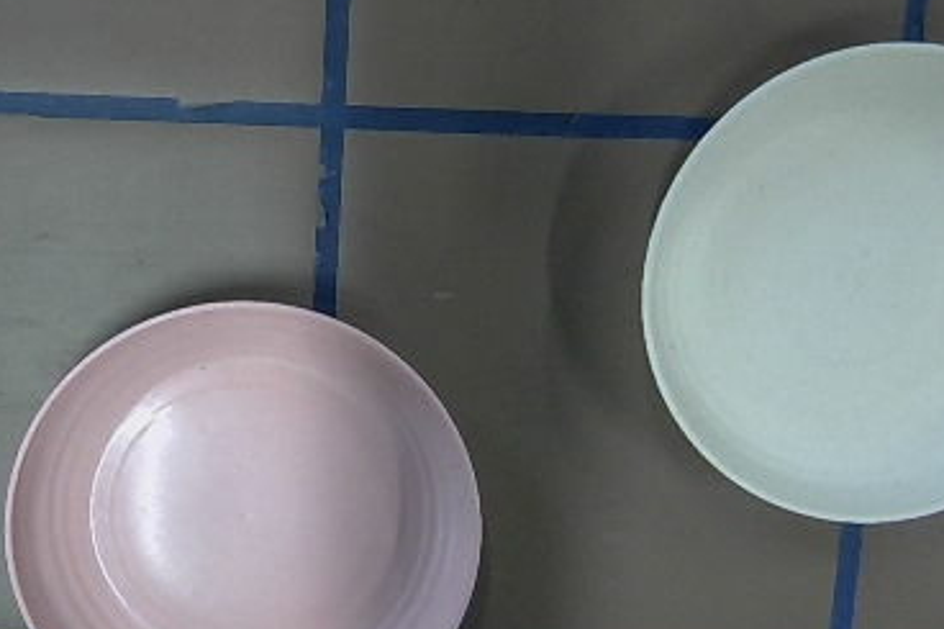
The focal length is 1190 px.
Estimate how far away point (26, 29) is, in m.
0.49
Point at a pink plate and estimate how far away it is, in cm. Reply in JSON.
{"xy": [244, 512], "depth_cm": 52.5}
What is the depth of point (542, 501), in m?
0.53
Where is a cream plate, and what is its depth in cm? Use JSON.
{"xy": [888, 268], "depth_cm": 51.2}
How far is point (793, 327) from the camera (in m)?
0.52
